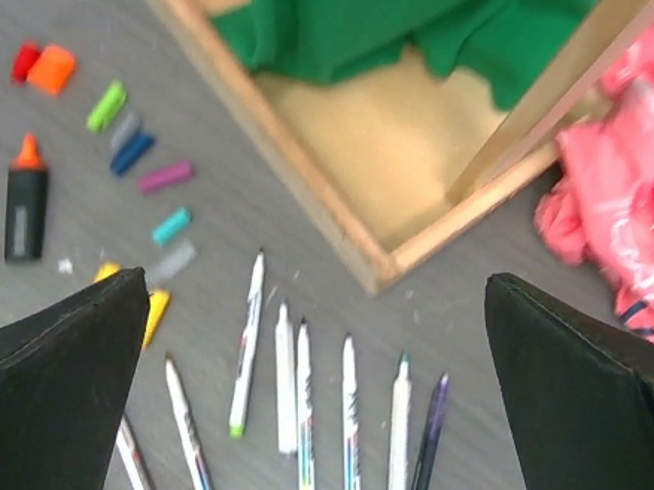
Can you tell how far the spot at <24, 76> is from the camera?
0.464 m.
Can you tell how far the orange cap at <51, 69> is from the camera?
0.457 m.
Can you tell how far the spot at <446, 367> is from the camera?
0.436 m.
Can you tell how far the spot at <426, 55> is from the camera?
0.477 m.
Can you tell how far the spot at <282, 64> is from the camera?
0.427 m.
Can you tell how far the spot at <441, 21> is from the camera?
0.447 m.
